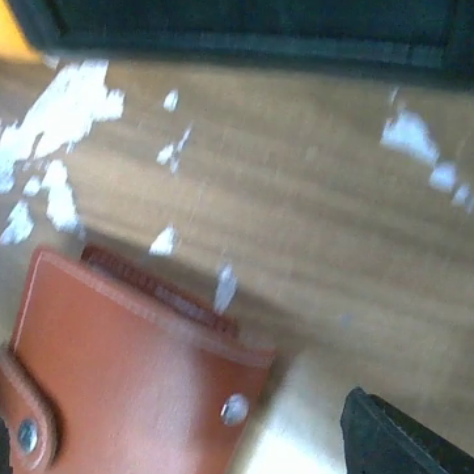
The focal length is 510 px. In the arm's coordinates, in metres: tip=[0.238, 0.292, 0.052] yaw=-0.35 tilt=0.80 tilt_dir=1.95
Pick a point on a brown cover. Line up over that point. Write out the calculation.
Brown cover: pixel (123, 382)
Going straight down, the gripper lands at: (251, 401)
Offset right in the image: about -0.033 m
Offset up in the image: about 0.003 m
Image right, in the arm's axes = (cos(yaw), sin(yaw)) = (cos(-0.35), sin(-0.35)) = (0.939, -0.343)
Image up, in the arm's axes = (-sin(yaw), cos(yaw)) = (0.343, 0.939)
Move = offset right * image right + offset up * image up = -0.033 * (0.939, -0.343) + 0.003 * (0.343, 0.939) = (-0.030, 0.014) m
New position = tip + move = (0.238, 0.292) + (-0.030, 0.014) = (0.208, 0.306) m
Distance to move = sqrt((-0.030)^2 + 0.014^2) = 0.033 m
Lined up already (within 0.02 m)? 0.033 >= 0.02, so no
